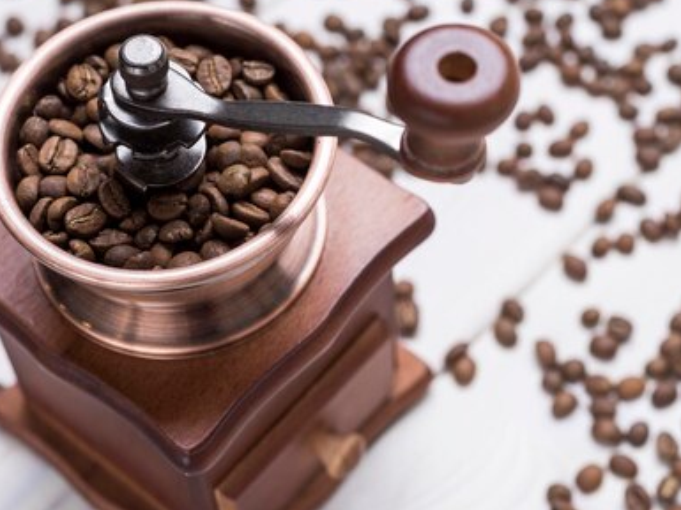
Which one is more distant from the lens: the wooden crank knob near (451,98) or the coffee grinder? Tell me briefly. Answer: The coffee grinder, it's more distant.
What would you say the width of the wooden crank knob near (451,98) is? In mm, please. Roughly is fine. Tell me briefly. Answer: 30 mm or so.
